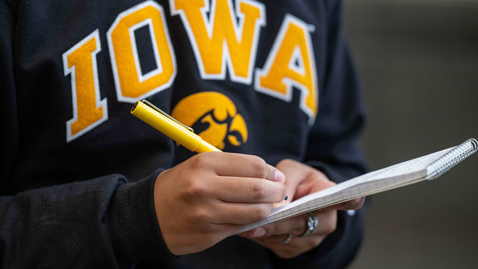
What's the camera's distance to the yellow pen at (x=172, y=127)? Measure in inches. Around 14.4in.
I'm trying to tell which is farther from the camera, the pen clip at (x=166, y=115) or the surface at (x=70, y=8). The surface at (x=70, y=8) is deeper.
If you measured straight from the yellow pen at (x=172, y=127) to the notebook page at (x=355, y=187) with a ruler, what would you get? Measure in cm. About 13.7cm, straight-line.
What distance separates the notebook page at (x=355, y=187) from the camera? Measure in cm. Maybe 32.2cm.
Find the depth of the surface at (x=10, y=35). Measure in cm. Close to 41.6cm.
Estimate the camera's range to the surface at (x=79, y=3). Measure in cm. It's 44.2cm away.
